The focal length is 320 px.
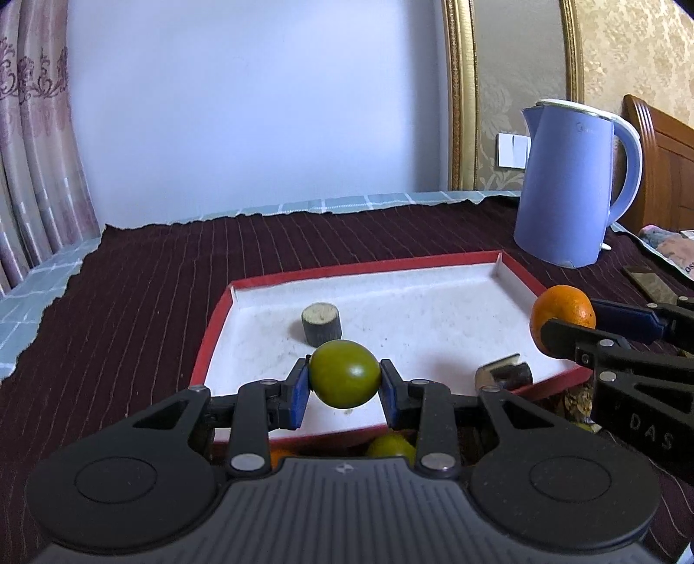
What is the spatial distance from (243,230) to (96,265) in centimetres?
29.9

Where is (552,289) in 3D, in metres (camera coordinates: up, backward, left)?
(-0.001, -0.162, -0.122)

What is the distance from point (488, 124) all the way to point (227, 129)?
2.308 ft

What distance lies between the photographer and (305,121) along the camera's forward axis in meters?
0.80

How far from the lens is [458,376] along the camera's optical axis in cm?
24.3

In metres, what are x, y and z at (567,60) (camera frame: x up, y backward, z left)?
(0.606, -0.541, -0.596)

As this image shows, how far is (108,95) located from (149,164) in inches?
12.23

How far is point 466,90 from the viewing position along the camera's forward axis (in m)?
0.63

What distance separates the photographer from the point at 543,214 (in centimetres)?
38.2

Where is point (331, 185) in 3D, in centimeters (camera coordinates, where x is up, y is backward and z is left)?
(29.3, -89.2, 3.5)

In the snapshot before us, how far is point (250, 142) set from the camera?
2.702ft

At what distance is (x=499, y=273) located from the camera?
353 mm

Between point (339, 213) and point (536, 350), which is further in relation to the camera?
point (339, 213)

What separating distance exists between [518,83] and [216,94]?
2.655 ft

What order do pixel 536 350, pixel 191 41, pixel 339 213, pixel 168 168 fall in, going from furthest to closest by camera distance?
pixel 168 168
pixel 191 41
pixel 339 213
pixel 536 350

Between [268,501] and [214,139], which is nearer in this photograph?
[268,501]

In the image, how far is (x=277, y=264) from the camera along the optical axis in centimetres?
42.5

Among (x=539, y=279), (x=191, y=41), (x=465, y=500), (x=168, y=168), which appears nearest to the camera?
(x=465, y=500)

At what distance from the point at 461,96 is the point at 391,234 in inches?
17.93

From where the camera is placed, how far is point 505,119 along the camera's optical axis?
66.5cm

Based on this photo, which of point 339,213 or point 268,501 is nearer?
point 268,501

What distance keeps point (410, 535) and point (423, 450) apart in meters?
0.03

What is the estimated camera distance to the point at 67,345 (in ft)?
0.94
